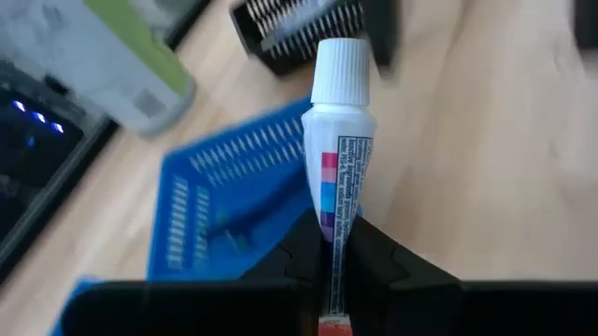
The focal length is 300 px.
Input: the depth at the white cap at column 341, row 78, in inches? No need to be exact. Don't use digits.
Output: three inches
Input: How far is the small white toothpaste tube at column 339, row 122 from where the picture was taken, in inches? No need to be exact. Don't use digits.
Output: three inches
